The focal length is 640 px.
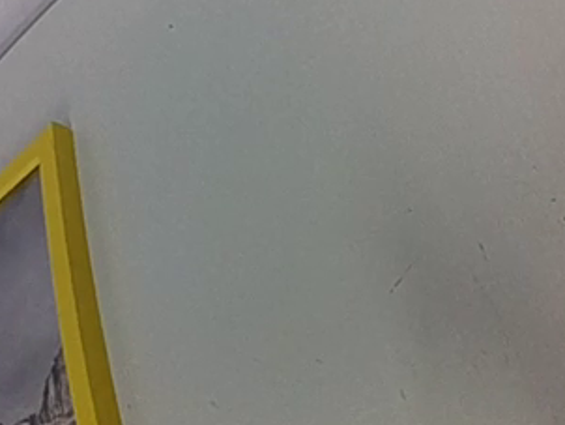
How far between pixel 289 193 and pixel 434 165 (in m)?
0.083

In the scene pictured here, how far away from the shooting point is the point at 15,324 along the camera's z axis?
1.475 feet

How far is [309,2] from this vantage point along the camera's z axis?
377 mm

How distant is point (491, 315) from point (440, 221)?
0.166ft

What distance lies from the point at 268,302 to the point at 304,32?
159mm

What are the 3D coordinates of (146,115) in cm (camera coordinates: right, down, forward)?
(-9.3, -6.6, 43.2)

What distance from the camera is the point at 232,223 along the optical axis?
36.3cm

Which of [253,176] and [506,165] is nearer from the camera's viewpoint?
[506,165]

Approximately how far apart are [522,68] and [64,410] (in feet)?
1.132

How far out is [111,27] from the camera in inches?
19.32

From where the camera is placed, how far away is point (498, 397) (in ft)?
0.843

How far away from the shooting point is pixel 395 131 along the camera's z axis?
32.0 centimetres

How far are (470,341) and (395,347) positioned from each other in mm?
36

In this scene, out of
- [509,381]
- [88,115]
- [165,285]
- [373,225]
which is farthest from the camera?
[88,115]

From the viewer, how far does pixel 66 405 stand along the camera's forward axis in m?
0.396

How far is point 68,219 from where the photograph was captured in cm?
43.5

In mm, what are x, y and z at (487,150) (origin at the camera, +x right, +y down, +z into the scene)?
(96, -29, 289)

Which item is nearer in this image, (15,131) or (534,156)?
(534,156)

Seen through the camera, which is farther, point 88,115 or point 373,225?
point 88,115

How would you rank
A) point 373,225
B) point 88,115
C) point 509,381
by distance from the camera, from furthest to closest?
point 88,115, point 373,225, point 509,381

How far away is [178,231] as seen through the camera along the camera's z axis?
0.385 m

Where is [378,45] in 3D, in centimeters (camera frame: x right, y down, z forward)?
(5.2, -9.1, 33.9)

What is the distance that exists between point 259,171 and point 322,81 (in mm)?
62
